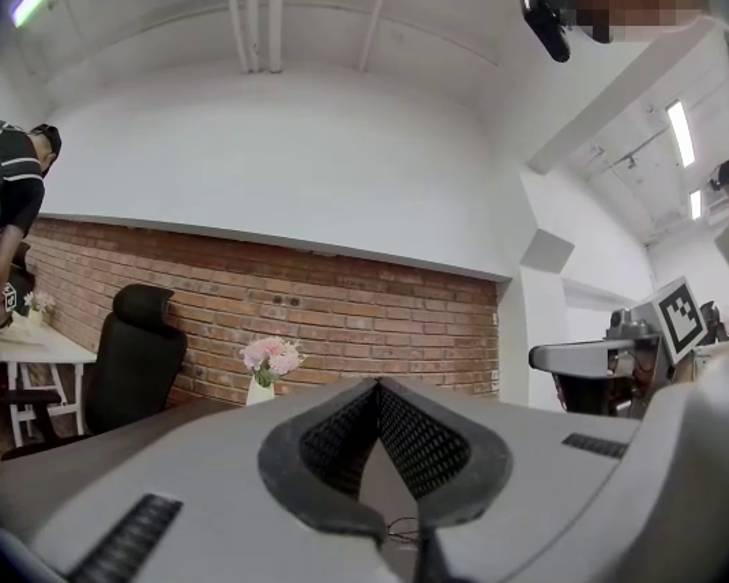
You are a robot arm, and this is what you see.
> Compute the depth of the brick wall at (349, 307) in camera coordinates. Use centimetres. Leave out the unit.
91.7
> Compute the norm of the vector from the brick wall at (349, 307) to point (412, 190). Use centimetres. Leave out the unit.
66.7
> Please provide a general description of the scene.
The photo shows a bright indoor room with white upper walls and a section of exposed red brick. A dark gripper extends over a grey surface in the foreground, with pink flowers in a pale vase beyond it. A person in dark clothing leans over a white table on the left, near a black office chair, while equipment bearing a black-and-white square marker stands on the right.
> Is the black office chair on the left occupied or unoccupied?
It is unoccupied.
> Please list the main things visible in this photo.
Gripper, grey surface, pink flowers, pale vase, black office chair, white table, person, brick wall, black-and-white marker, ceiling lights.
